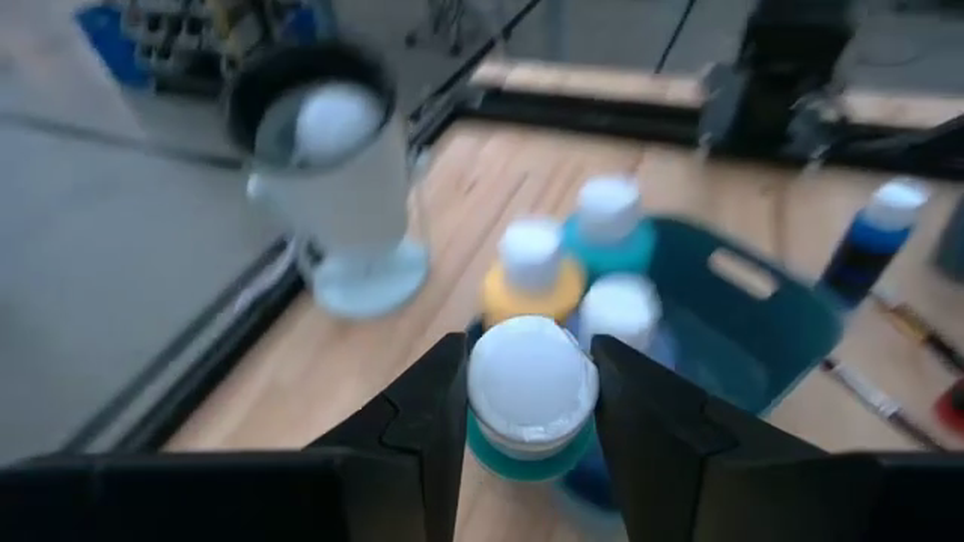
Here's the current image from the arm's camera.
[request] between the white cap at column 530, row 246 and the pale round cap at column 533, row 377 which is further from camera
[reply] The white cap
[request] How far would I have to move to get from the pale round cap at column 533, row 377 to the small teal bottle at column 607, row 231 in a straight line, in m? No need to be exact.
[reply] Approx. 0.15 m
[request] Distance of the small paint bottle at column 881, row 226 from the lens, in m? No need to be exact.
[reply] Approx. 0.33 m
